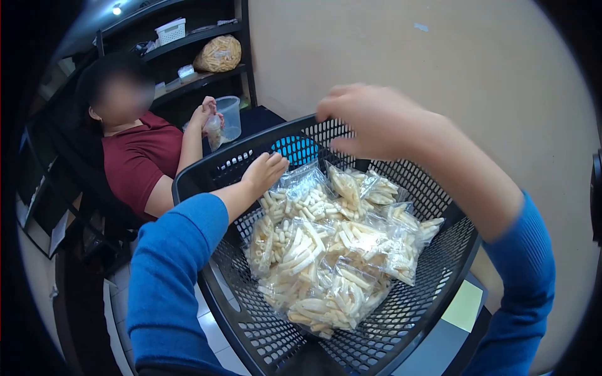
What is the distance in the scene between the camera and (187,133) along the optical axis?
0.422m

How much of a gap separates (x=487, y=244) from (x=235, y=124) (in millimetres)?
1101

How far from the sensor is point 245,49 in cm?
92.2

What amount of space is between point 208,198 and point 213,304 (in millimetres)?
127

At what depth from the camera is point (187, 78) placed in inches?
33.96

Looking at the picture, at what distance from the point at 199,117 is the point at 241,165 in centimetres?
23.5

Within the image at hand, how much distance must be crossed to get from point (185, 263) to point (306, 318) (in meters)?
0.271

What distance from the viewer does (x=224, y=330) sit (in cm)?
14.4

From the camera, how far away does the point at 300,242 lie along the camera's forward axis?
0.390m

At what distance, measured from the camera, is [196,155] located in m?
0.444

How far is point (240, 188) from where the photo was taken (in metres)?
0.279

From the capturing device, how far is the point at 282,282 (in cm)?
37.0

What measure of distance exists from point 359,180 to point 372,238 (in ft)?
0.662

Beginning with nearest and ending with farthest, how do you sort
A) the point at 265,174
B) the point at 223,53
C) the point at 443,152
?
the point at 443,152
the point at 265,174
the point at 223,53

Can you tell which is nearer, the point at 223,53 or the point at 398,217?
the point at 398,217

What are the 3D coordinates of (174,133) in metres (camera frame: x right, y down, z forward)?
(-0.434, -0.204, 0.474)

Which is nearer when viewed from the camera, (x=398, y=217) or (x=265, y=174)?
(x=265, y=174)

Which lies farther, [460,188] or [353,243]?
[353,243]

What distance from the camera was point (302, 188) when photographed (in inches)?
18.42

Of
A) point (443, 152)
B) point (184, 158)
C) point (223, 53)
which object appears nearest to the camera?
point (443, 152)

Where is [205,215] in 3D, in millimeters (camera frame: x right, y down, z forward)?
(-117, 20, 190)

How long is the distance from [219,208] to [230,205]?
26mm

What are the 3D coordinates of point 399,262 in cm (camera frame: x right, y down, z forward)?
(16.7, 12.4, 32.7)
